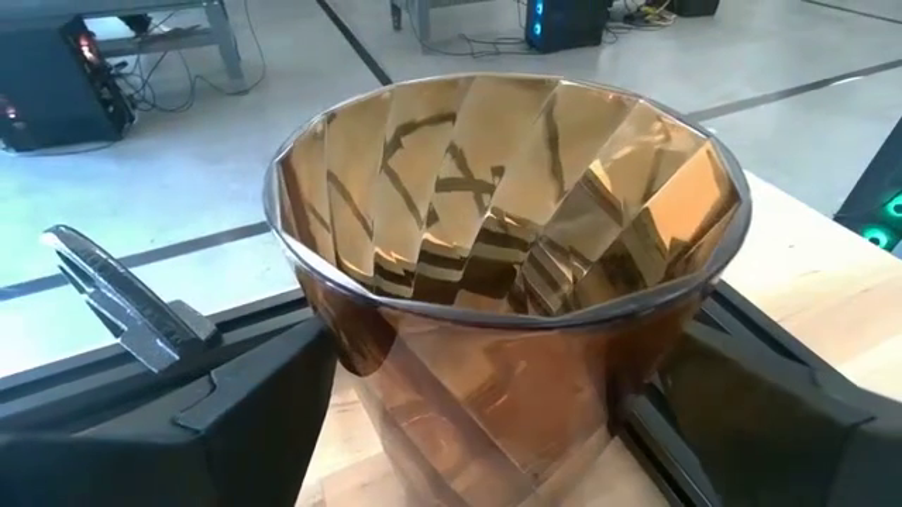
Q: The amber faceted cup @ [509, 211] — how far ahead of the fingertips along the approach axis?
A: Roughly 0.053 m
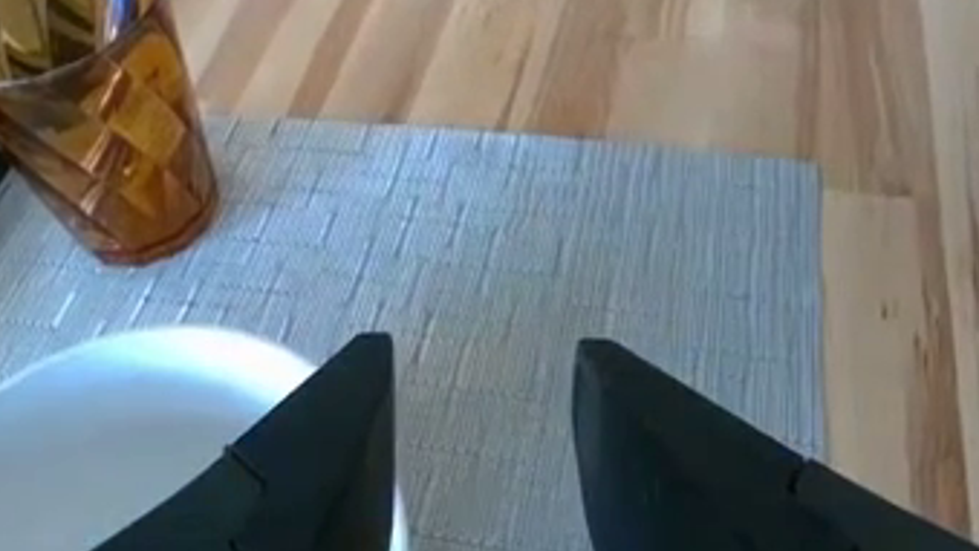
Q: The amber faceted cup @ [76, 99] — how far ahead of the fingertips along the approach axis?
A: Roughly 0.226 m
